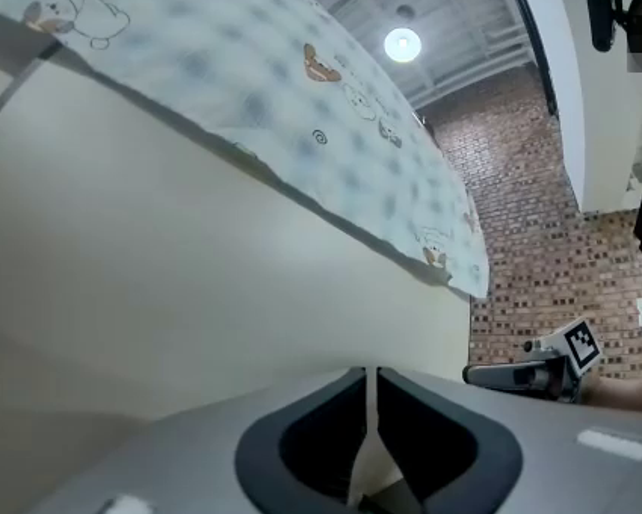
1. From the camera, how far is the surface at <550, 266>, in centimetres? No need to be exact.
132 cm
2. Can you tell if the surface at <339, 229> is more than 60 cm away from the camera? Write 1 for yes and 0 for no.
0
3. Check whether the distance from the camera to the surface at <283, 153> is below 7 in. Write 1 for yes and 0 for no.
0
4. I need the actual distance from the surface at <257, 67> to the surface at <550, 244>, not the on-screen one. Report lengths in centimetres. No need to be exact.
238 cm
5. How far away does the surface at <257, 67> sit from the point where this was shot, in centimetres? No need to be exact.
22 cm
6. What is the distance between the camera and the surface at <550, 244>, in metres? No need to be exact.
1.37 m
